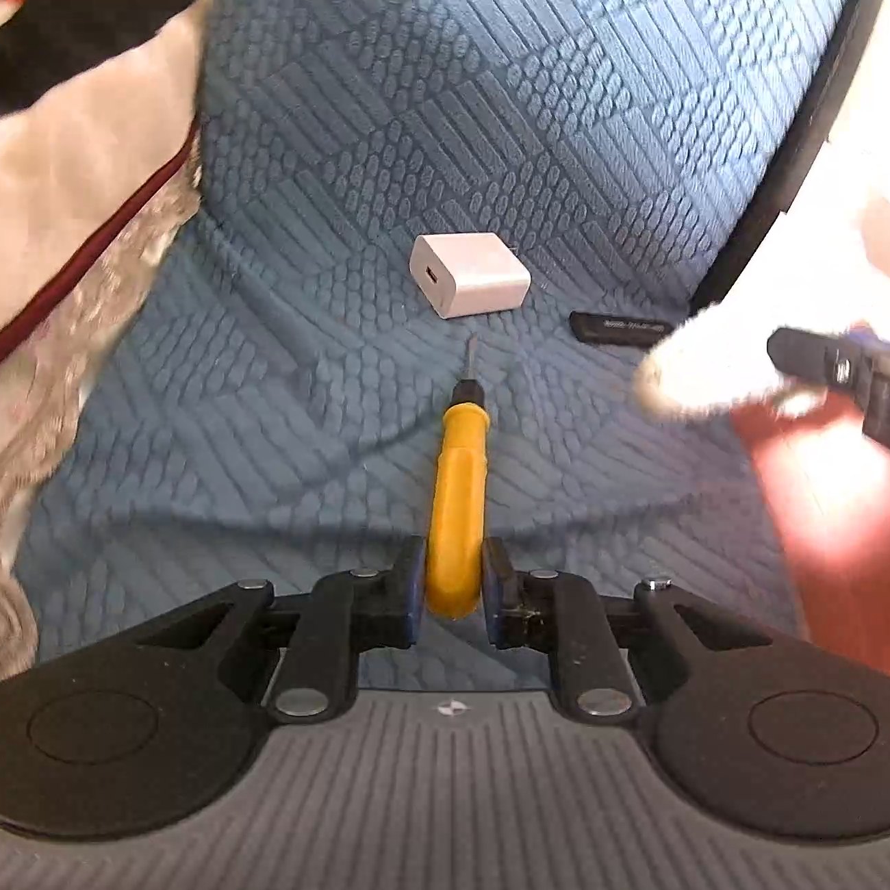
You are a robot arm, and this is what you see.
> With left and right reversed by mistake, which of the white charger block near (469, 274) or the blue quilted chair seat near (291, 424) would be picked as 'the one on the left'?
The white charger block.
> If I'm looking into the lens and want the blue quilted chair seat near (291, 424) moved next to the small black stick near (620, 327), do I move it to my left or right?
Left.
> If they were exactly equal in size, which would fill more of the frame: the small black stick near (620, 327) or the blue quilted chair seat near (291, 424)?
The blue quilted chair seat.
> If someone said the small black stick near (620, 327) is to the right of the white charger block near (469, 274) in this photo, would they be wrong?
No.
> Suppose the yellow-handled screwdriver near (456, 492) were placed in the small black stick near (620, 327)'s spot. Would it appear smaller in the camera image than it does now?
Yes.
